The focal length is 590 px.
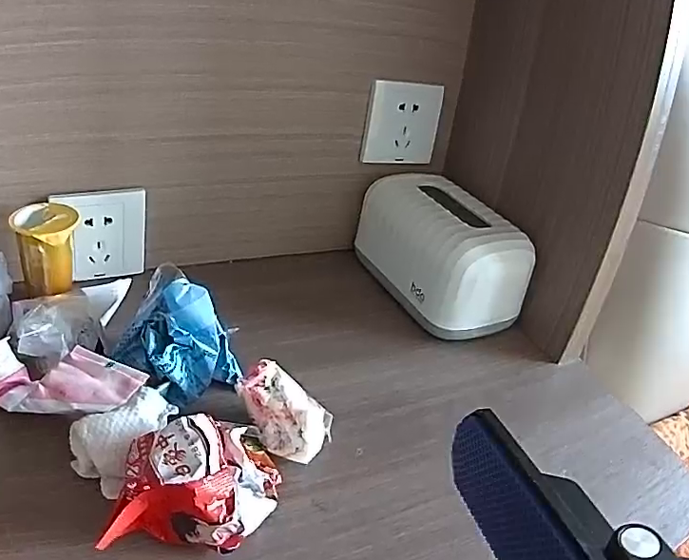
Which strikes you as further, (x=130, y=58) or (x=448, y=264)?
(x=448, y=264)

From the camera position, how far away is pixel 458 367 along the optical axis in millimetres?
490

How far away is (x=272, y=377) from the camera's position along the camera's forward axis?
0.363 m

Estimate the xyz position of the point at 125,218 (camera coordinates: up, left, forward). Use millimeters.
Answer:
(54, 188, 480)

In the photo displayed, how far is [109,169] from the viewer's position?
45.8 cm

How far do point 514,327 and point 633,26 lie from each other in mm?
299

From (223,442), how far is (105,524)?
0.279ft

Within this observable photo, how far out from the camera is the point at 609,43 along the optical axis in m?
0.421

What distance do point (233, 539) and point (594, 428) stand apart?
320 millimetres

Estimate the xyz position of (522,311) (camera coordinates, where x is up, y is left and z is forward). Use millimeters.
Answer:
(-31, -175, 554)

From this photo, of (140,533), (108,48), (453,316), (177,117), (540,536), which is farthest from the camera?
(453,316)

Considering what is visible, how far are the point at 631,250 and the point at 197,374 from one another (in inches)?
21.45

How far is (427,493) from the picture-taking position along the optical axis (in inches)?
14.45

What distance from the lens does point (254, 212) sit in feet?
1.804

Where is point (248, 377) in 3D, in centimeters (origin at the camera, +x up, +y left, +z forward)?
(-6.2, 5.9, 36.0)

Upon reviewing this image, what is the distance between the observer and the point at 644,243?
0.651m

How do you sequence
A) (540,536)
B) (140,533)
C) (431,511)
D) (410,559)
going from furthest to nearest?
(431,511)
(410,559)
(140,533)
(540,536)

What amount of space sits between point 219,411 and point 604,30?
0.427 meters

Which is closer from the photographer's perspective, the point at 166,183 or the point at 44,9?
the point at 44,9

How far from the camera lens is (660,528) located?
36.5cm

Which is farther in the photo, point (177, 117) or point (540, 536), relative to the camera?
point (177, 117)

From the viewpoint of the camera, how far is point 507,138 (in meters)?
0.546

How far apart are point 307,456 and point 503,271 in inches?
9.57
